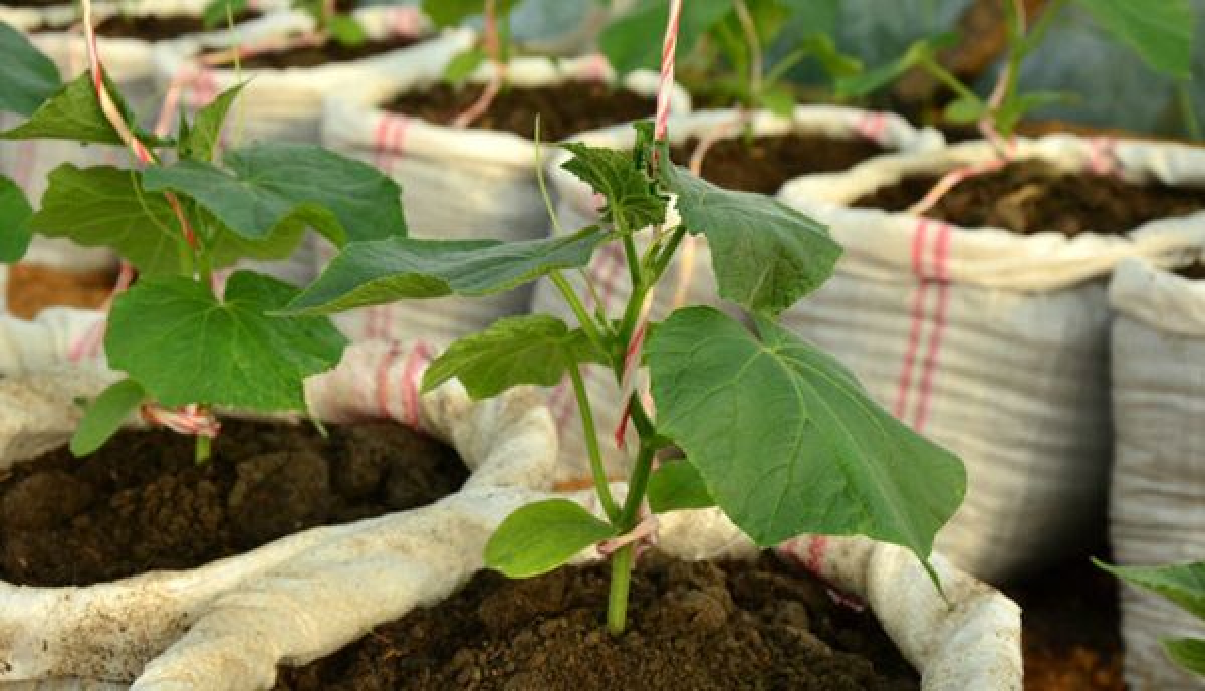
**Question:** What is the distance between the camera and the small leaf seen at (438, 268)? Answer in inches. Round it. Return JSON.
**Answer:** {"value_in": 43}

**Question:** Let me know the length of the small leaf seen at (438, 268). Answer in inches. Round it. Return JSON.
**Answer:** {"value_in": 5}

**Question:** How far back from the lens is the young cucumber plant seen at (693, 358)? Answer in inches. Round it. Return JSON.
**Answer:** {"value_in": 42}

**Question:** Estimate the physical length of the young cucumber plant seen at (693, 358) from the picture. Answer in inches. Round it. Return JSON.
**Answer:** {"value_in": 11}

